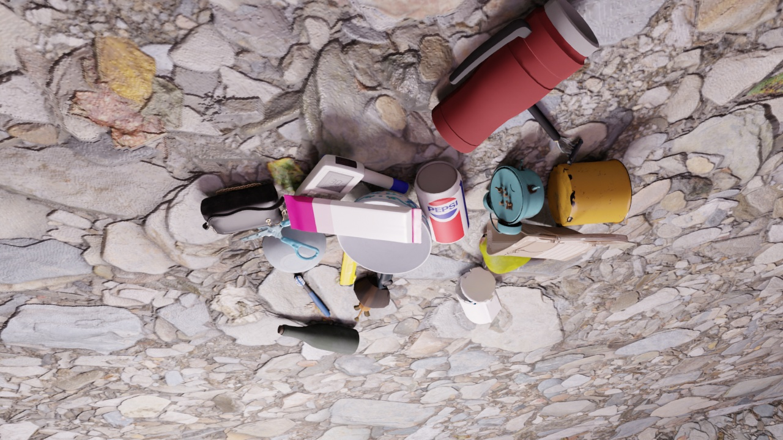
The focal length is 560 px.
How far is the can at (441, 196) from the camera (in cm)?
85.8
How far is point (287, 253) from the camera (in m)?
0.906
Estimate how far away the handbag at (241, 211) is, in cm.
82.0
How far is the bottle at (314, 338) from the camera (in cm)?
115.6
